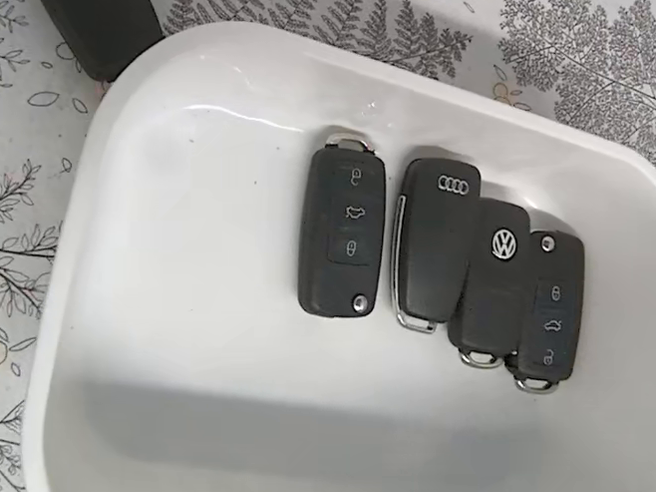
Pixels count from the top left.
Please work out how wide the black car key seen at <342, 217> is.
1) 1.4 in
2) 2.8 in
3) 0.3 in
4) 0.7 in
1)
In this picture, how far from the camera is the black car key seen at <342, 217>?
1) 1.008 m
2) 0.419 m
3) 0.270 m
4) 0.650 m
3)
